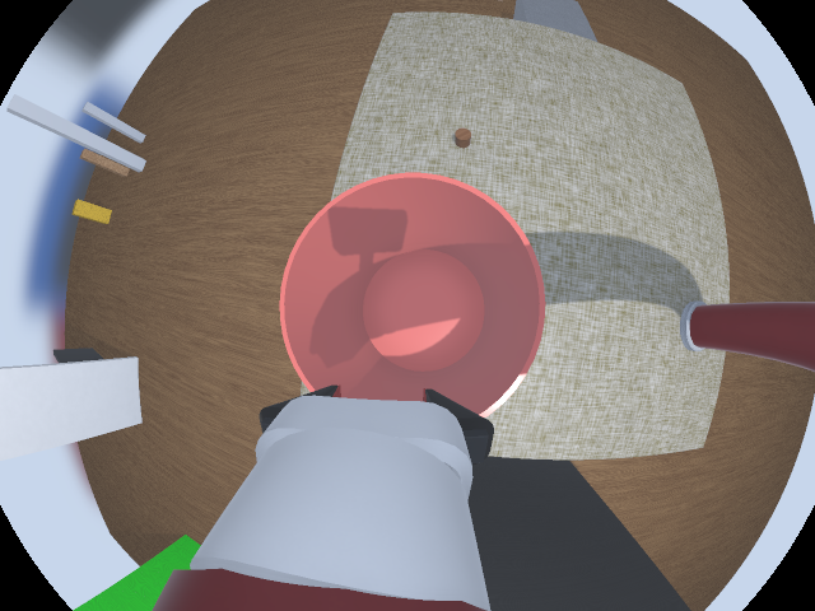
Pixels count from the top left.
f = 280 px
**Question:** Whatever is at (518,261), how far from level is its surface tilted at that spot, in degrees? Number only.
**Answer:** 87

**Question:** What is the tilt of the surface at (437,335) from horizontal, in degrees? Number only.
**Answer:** 0

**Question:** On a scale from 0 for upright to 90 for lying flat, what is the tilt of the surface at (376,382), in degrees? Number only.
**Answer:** 6

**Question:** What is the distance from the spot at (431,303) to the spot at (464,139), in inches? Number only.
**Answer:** 10

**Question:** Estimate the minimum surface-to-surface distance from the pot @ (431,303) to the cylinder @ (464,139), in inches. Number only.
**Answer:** 7

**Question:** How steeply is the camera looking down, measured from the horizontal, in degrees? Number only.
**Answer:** 82

